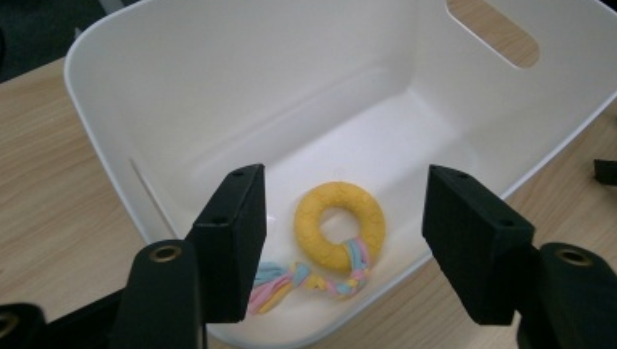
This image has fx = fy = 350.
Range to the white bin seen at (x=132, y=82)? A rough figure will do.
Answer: I'd say 20cm.
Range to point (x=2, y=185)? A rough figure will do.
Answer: I'd say 29cm.
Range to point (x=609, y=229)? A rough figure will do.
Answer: I'd say 29cm.
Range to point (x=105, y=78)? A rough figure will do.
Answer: I'd say 18cm.
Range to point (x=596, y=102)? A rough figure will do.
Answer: I'd say 19cm.
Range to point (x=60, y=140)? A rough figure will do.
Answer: I'd say 31cm.
